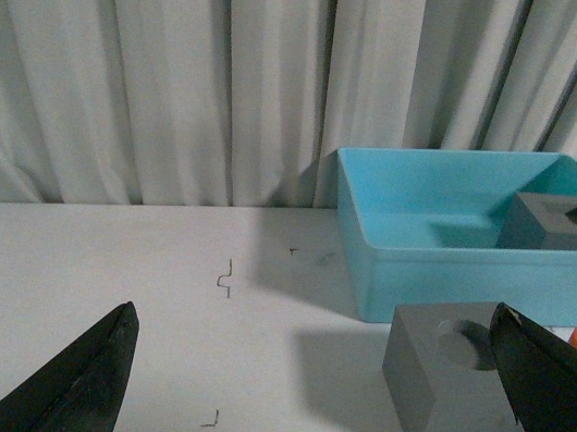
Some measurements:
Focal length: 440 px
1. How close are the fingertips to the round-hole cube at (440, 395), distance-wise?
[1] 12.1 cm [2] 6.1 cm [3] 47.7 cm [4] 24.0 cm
[4]
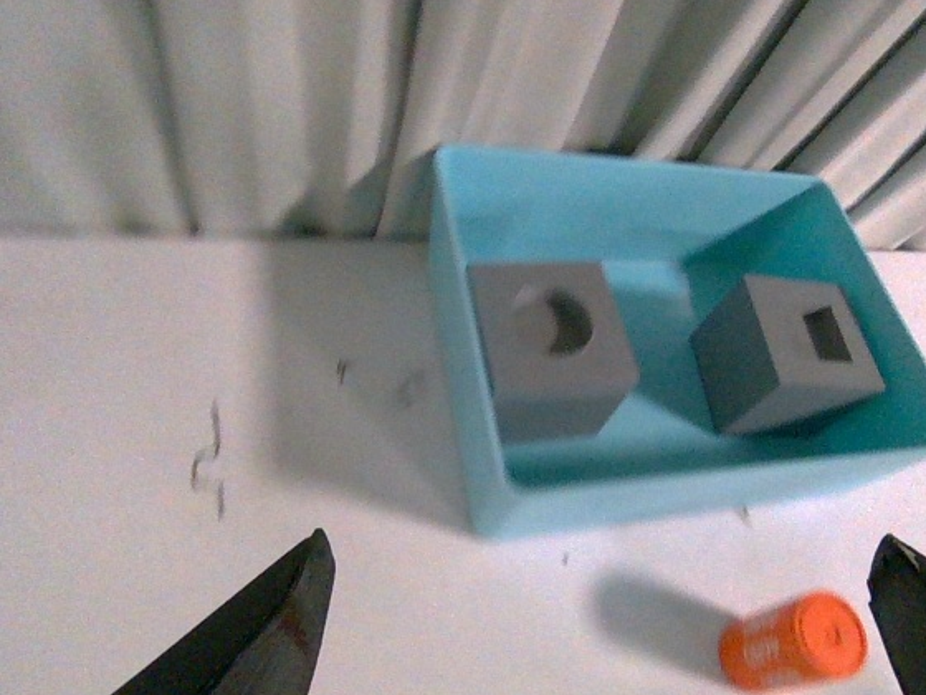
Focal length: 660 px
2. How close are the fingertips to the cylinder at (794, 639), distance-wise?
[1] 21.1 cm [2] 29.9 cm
[2]
